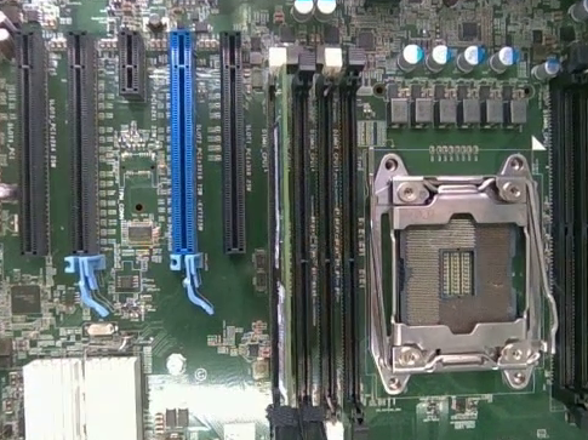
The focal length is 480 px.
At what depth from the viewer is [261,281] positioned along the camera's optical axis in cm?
20.3

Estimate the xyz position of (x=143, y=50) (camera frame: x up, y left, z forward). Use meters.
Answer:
(0.071, 0.063, 0.200)

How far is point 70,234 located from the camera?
19.4cm

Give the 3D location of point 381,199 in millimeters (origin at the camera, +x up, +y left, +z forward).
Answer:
(9, -37, 207)

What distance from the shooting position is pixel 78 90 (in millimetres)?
193

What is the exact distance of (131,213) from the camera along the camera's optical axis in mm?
199

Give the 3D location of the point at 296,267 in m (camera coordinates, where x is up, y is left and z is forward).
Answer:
(-0.020, -0.001, 0.201)

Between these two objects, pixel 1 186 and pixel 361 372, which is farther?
pixel 361 372

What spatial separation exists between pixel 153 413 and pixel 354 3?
0.197 m

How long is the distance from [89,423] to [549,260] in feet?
0.686

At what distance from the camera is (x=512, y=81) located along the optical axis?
0.218 metres

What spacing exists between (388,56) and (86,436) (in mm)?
204

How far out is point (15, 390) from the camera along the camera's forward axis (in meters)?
0.190

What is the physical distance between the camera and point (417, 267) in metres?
0.207

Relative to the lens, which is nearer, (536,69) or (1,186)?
(1,186)

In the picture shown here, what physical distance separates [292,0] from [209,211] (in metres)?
0.098

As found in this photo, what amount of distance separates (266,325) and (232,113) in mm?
91

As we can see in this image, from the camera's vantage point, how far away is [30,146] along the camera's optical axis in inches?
7.47

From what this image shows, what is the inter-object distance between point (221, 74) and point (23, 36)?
0.079m

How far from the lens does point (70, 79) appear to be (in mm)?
191
